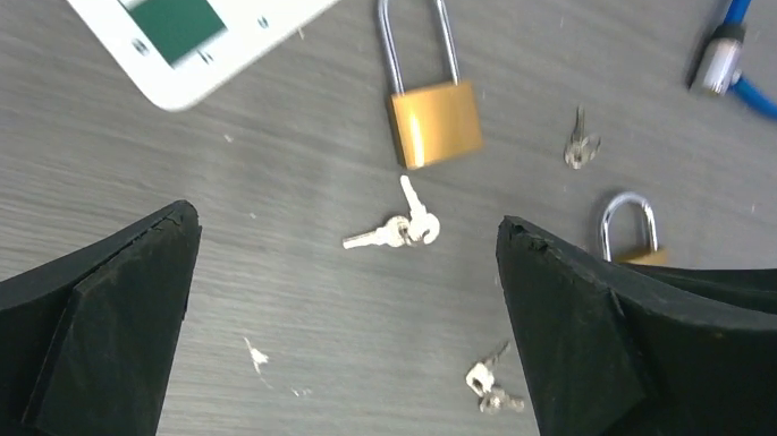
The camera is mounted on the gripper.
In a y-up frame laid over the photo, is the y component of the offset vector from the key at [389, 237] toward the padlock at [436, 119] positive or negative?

Positive.

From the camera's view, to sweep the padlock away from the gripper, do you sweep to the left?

No.

